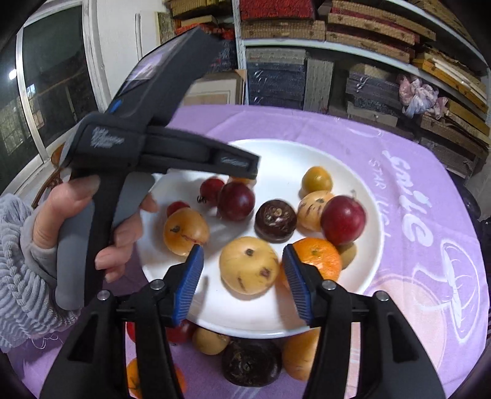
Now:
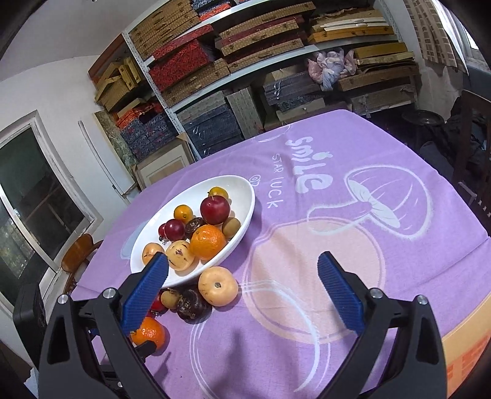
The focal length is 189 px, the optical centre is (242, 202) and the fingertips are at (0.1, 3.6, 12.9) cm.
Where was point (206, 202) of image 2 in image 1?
[343, 206]
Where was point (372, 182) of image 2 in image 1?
[457, 265]
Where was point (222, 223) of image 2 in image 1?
[341, 247]
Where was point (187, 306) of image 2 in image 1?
[248, 370]
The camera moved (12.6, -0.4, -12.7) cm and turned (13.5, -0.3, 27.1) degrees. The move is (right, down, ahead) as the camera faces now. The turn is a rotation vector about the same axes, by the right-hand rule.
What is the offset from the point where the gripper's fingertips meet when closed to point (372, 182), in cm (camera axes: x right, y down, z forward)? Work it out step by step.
In image 1: (457, 265)
Lens distortion: too large to triangulate
Estimated depth ≈ 23.3 cm
Right of the camera ≈ 19.4 cm
Down from the camera ≈ -3.0 cm
Offset = (right, down, depth) - fingertips = (19.4, -3.0, 23.3) - (0.1, 3.6, 12.9) = (19.3, -6.6, 10.4) cm
Would closing now pinch that exact spot? no
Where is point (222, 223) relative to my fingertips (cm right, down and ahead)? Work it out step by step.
In image 1: (341, 247)
Lens distortion: large, but it mostly cancels out here
With the camera's turn undone = (341, 247) rotated by (-13.5, 0.3, -27.1) degrees = (369, 241)
Disparity in x = 369 - 222 = 147 px
Pixels from centre = 369 - 242 = 127 px
Depth = (focal length × move right - pixels from centre × move ahead) / disparity = (189 × 12.6 - 127 × (-12.7)) / 147 = (2381.4 - (-1612.9)) / 147 = 3994.3 / 147 = 27.2 cm
Right of the camera = (x - centre x) × depth / focal length = (222 - 242) × 27.2 / 189 = -2.9 cm
Down from the camera = (y - centre y) × depth / focal length = (223 - 202) × 27.2 / 189 = 3.0 cm
Offset = (right, down, depth) - fingertips = (-2.9, 3.0, 27.2) - (0.1, 3.6, 12.9) = (-3.0, -0.6, 14.3) cm
Would closing now pinch that exact spot? no
